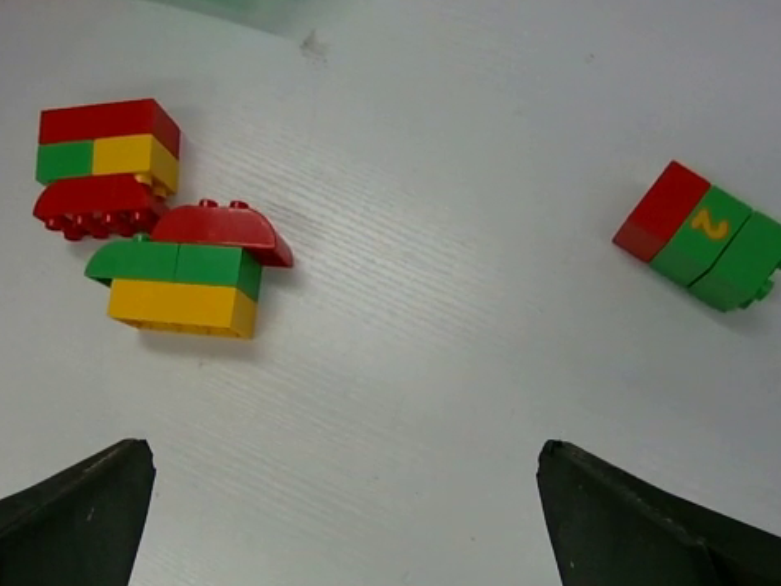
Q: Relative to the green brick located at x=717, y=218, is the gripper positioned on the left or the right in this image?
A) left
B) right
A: A)
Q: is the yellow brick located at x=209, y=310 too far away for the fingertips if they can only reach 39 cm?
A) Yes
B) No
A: B)
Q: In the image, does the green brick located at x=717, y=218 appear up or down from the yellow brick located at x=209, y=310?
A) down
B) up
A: B)
